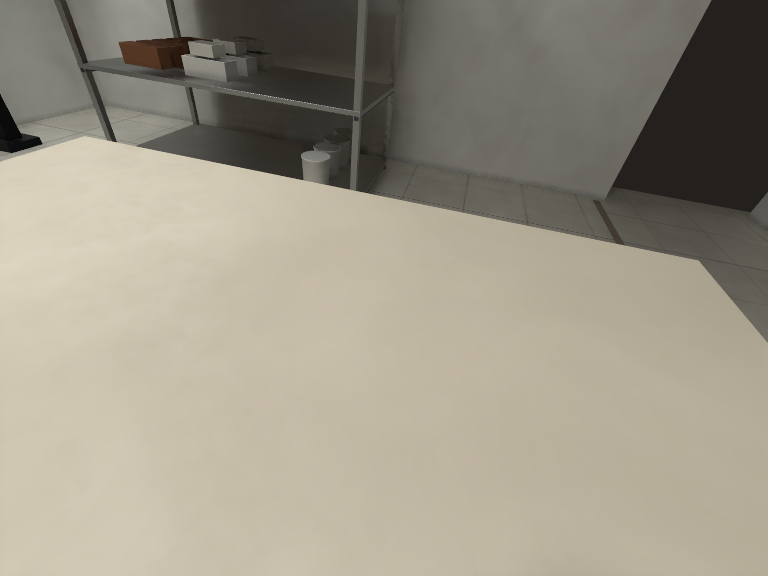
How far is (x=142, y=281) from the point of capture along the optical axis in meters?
0.31

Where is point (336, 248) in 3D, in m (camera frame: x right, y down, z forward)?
(-0.052, -0.043, 0.383)

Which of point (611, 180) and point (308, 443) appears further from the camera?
point (611, 180)

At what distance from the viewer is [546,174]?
272.5cm

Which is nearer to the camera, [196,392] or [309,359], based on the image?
[196,392]

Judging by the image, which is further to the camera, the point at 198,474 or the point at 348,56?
the point at 348,56

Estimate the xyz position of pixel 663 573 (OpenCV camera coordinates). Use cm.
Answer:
(14.4, 14.8, 18.2)

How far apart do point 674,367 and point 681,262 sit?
0.21 m

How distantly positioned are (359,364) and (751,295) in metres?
2.58

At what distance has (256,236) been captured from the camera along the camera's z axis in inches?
15.14

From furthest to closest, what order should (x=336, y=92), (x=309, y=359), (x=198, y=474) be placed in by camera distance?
(x=336, y=92) → (x=309, y=359) → (x=198, y=474)

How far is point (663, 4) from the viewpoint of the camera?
2030 millimetres

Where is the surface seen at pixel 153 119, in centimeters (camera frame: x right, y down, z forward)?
(-202.7, -148.2, 310.0)

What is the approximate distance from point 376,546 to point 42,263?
0.36 metres

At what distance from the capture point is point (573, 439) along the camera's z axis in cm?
23.6

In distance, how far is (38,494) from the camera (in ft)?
0.59

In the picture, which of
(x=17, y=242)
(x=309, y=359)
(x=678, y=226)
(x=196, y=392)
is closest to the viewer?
(x=196, y=392)

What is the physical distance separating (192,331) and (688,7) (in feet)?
9.99

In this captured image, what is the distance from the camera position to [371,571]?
17.0 cm

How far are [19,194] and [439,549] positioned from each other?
0.55 m

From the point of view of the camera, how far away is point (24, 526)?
0.558 feet

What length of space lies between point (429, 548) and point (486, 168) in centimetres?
294.6

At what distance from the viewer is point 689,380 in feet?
0.94
